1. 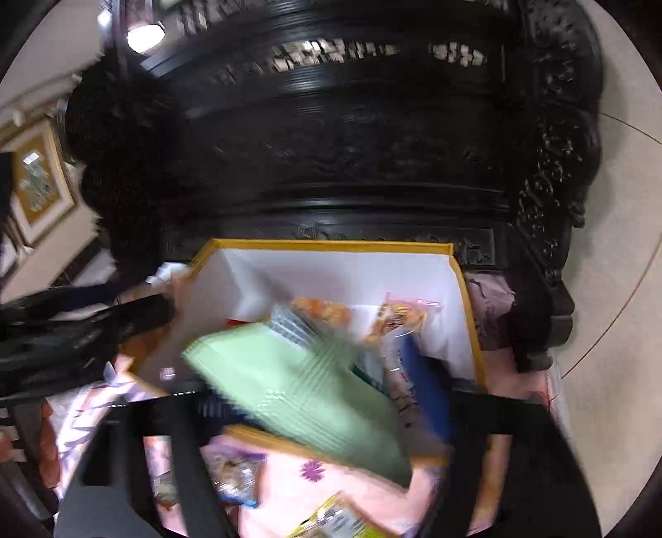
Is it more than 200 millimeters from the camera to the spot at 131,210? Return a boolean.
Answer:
true
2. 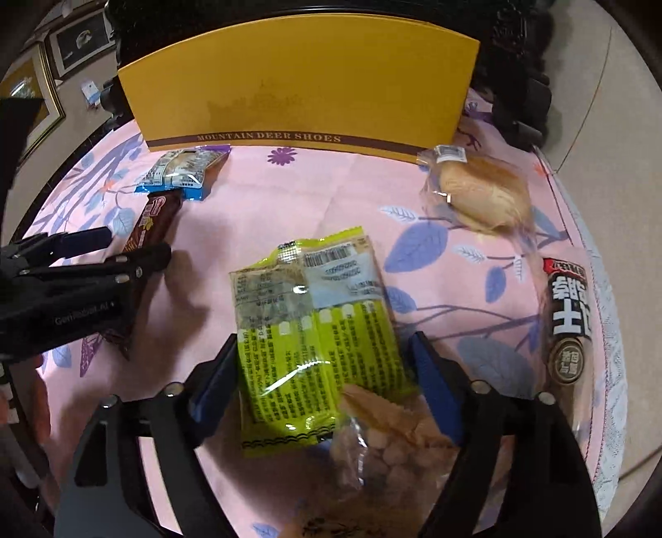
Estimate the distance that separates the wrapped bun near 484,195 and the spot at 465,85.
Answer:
Taking depth into account, the wrapped bun near 484,195 and the spot at 465,85 are 81 millimeters apart.
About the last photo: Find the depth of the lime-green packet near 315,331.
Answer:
Looking through the camera, the lime-green packet near 315,331 is about 105 millimeters away.
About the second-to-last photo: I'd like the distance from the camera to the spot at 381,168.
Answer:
The estimated depth of the spot at 381,168 from the camera is 316 millimeters.
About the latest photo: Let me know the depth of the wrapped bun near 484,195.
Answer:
The range from the camera to the wrapped bun near 484,195 is 130 millimeters.
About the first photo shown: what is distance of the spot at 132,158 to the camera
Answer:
The camera depth at the spot at 132,158 is 325 millimeters.
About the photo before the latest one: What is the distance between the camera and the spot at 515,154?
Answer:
The distance from the camera to the spot at 515,154 is 248 millimeters.
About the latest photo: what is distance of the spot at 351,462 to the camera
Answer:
The distance from the camera to the spot at 351,462 is 84 millimeters.
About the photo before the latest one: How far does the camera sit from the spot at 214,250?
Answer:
The estimated depth of the spot at 214,250 from the camera is 339 millimeters.
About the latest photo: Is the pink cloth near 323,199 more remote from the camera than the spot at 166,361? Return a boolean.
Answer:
true
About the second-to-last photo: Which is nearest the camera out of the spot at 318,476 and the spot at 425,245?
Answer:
Of the spot at 425,245 and the spot at 318,476, the one nearer the lens is the spot at 318,476.
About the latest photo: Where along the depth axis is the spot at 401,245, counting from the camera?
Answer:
From where the picture was taken, the spot at 401,245 is about 150 millimeters away.
